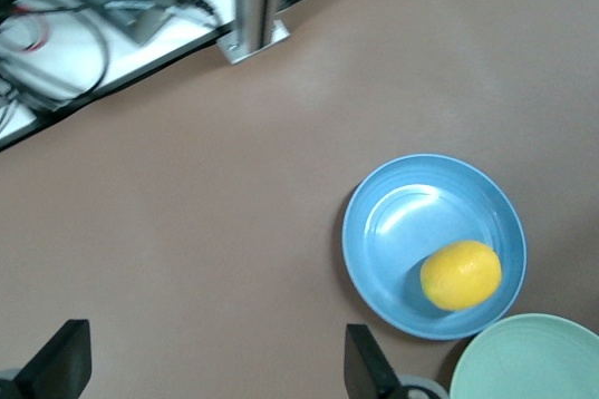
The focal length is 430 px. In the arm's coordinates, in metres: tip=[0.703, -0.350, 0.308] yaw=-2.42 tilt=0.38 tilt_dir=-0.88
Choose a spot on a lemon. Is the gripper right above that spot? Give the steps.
Lemon: at (461, 275)
Spot straight below the gripper: (234, 322)
Offset right in the image ≈ 0.219 m
Offset up in the image ≈ 0.040 m
Image right, in the arm's axes = (cos(yaw), sin(yaw)) = (cos(-2.42), sin(-2.42)) = (-0.751, -0.661)
Image up, in the arm's axes = (-sin(yaw), cos(yaw)) = (0.661, -0.751)
Move = offset right · image right + offset up · image up = 0.219 · (-0.751, -0.661) + 0.040 · (0.661, -0.751) = (-0.138, -0.175) m
Goal = tip + move = (0.703, -0.350) + (-0.138, -0.175) = (0.565, -0.525) m
Length of the move = √((-0.138)² + (-0.175)²) = 0.223 m
Lined up (within 0.02 m)? 0.223 ≥ 0.02, so no
